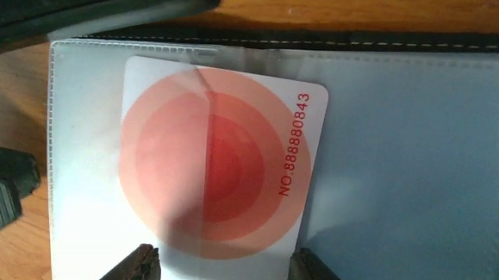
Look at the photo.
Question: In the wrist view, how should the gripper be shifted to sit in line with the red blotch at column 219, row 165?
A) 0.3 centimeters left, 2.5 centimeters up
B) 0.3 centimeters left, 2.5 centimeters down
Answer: A

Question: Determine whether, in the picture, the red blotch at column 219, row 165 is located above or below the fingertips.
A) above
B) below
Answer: A

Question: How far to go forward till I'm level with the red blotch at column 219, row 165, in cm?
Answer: 1.1 centimeters

